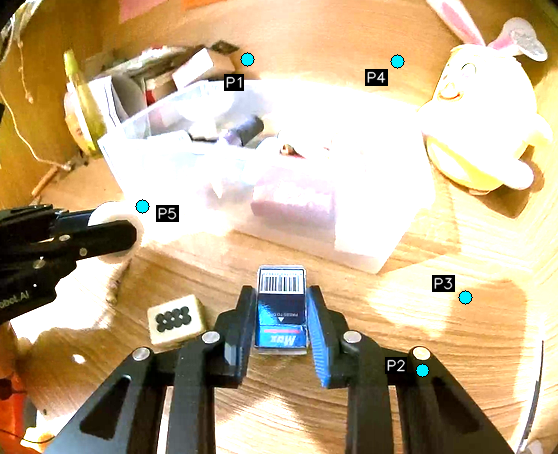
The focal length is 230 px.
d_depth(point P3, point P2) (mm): 70
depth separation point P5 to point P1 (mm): 91
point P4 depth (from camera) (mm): 231
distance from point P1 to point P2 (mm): 411
